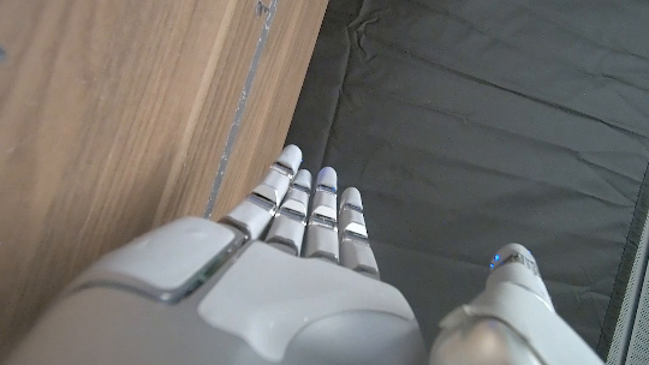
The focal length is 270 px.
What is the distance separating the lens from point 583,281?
0.570 metres

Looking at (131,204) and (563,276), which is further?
(563,276)

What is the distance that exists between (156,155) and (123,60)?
6.1 cm

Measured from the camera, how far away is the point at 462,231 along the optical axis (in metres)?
0.565

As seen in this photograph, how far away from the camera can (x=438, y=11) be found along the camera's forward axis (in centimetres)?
58.5

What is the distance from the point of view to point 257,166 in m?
0.428

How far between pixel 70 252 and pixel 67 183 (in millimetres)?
37

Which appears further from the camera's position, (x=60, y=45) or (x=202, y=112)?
(x=202, y=112)

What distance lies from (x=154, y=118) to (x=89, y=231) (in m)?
0.070

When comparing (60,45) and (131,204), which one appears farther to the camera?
(131,204)

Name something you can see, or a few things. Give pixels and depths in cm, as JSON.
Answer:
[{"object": "black curtain", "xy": [500, 114], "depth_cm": 57.6}]

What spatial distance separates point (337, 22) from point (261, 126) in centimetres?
32.9

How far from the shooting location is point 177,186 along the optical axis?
22.7 cm

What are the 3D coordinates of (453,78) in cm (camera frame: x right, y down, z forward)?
(28.7, -21.2, 57.9)

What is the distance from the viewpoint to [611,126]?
1.892 ft

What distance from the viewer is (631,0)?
1.929ft

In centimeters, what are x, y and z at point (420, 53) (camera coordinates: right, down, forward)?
(21.0, -26.0, 58.0)

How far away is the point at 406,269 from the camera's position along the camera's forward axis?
56.2 centimetres
